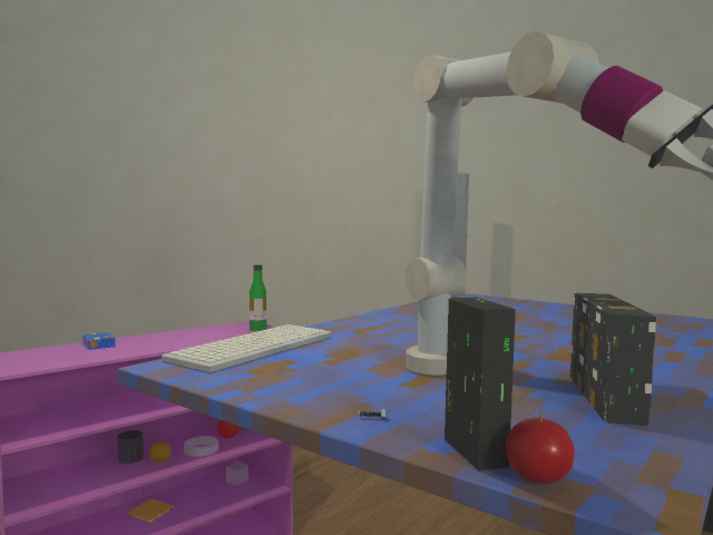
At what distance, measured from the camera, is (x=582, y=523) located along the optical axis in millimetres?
525

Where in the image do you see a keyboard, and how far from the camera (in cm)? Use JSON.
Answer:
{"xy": [244, 348], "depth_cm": 108.6}

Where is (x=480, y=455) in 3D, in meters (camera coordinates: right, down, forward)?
(0.135, 0.205, 0.612)

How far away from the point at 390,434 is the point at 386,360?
36.3 centimetres

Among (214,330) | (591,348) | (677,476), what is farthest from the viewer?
(214,330)

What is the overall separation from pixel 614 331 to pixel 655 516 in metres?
0.28

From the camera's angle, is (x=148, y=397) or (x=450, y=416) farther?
(x=148, y=397)

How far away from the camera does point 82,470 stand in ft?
5.62

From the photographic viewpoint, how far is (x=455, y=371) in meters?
0.67

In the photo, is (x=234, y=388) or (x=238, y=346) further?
(x=238, y=346)

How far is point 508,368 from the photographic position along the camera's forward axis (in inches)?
24.07

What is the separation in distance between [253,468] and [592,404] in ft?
5.36

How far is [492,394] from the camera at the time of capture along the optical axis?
60.9 cm

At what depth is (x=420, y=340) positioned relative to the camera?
3.282 ft

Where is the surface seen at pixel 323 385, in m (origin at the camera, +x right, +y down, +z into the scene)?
(-0.054, 0.192, 0.915)

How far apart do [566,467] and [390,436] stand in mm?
220

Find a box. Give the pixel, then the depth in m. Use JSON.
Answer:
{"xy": [613, 357], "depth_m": 0.755}

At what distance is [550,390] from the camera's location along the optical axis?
2.963 feet

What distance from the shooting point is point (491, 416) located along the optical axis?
611 millimetres
